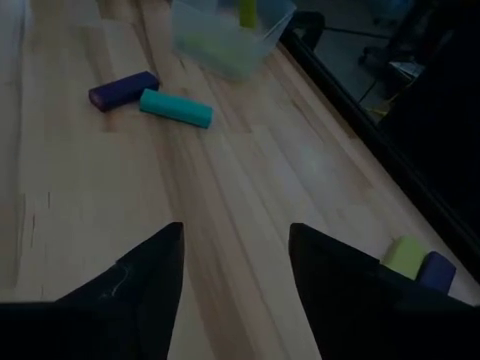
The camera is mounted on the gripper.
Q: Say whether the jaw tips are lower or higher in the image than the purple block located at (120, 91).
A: lower
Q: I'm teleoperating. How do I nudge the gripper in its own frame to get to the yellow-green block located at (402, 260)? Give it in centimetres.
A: right 16.0; down 10.6; forward 14.2
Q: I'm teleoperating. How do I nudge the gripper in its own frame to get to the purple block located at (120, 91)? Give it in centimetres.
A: left 9.8; up 2.7; forward 24.4
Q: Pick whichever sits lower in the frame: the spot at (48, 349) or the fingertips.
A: the spot at (48, 349)
